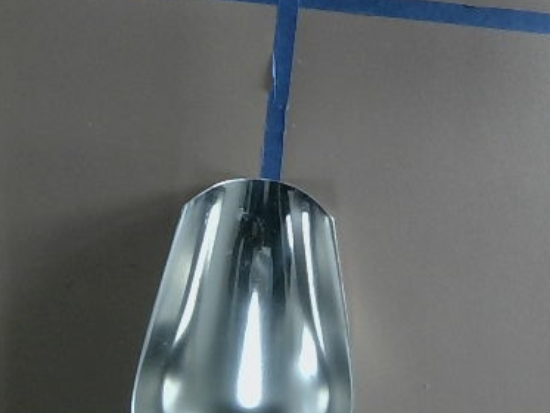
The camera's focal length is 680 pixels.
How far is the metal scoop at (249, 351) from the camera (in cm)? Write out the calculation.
Real span ≈ 9.3 cm
Edge pixels: (143, 351), (348, 351)
Apparent span = 348 - 143 = 205 px
Depth = focal length × real span / apparent span = 680 × 9.3 / 205 = 30.8 cm
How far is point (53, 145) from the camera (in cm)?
33.0
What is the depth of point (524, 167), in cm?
33.9
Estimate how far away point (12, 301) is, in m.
0.333
